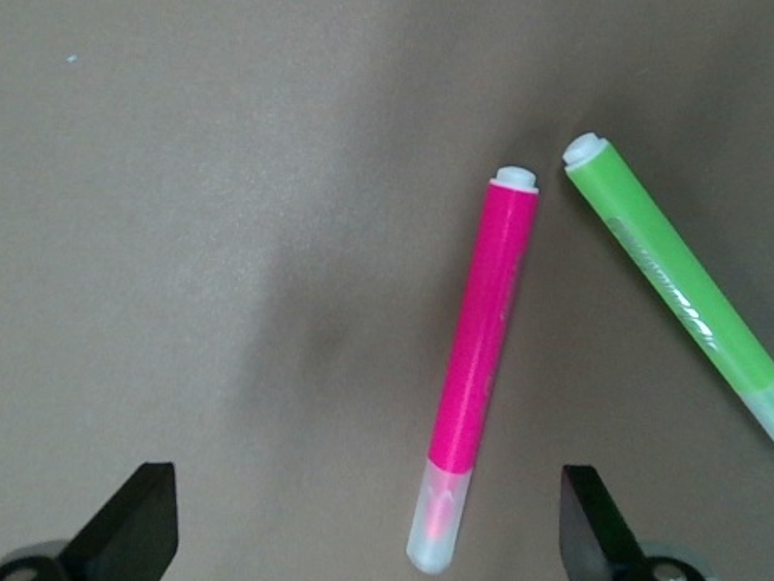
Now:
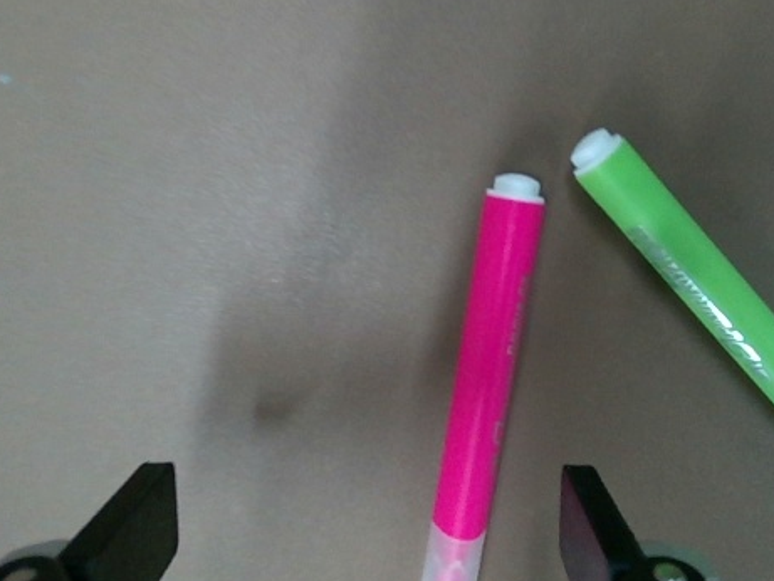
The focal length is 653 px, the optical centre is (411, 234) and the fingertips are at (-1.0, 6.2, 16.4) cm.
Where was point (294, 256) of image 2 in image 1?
[320, 227]
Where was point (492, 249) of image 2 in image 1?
[493, 231]
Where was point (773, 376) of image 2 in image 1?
[720, 349]
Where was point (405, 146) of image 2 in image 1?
[421, 137]
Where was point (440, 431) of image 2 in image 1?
[438, 382]
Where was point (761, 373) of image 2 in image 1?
[710, 345]
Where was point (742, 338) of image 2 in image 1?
[697, 315]
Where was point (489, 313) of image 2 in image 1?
[487, 285]
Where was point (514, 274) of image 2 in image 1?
[510, 253]
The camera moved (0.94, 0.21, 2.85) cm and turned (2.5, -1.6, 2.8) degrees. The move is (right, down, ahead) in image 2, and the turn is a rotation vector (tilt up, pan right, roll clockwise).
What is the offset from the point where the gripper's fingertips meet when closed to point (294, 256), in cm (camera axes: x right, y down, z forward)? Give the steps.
In image 1: (320, 227)
Lens distortion: small
Corrected for the turn = (320, 227) rotated by (-2.5, 1.6, -2.8) degrees = (339, 259)
Parallax in x = 339 - 294 = 45 px
Pixels from centre = 339 - 411 = -72 px
Depth = (focal length * move right - pixels from centre * move ahead) / parallax = (653 * 0.94 - (-72) * 2.85) / 45 = (613.82 - (-205.2)) / 45 = 819.02 / 45 = 18.2 cm
Right of the camera = (x - centre x) * depth / focal length = (294 - 411) * 18.2 / 653 = -3.3 cm
Down from the camera = (y - centre y) * depth / focal length = (256 - 234) * 18.2 / 653 = 0.6 cm
Offset = (right, down, depth) - fingertips = (-3.3, 0.6, 18.2) - (-1.0, 6.2, 16.4) = (-2.3, -5.6, 1.8) cm
Between the fingers? no
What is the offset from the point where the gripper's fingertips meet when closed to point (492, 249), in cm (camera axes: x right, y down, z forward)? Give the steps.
In image 1: (493, 231)
Lens distortion: small
Corrected for the turn = (493, 231) rotated by (-2.5, 1.6, -2.8) degrees = (512, 255)
Parallax in x = 512 - 492 = 20 px
Pixels from centre = 512 - 411 = 101 px
Depth = (focal length * move right - pixels from centre * move ahead) / parallax = (653 * 0.94 - 101 * 2.85) / 20 = (613.82 - 287.85) / 20 = 325.97 / 20 = 16.3 cm
Right of the camera = (x - centre x) * depth / focal length = (492 - 411) * 16.3 / 653 = 2.0 cm
Down from the camera = (y - centre y) * depth / focal length = (249 - 234) * 16.3 / 653 = 0.4 cm
Offset = (right, down, depth) - fingertips = (2.0, 0.4, 16.3) - (-1.0, 6.2, 16.4) = (3.0, -5.8, -0.1) cm
Between the fingers? no
